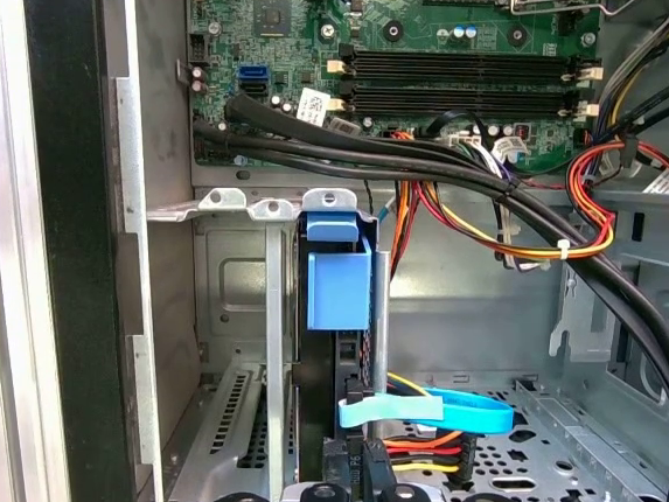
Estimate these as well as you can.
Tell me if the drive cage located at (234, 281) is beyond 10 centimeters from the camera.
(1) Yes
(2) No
1
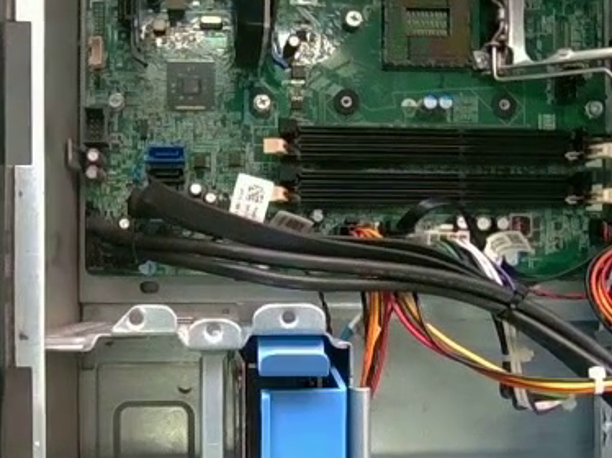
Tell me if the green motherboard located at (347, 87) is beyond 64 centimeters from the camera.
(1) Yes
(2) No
2
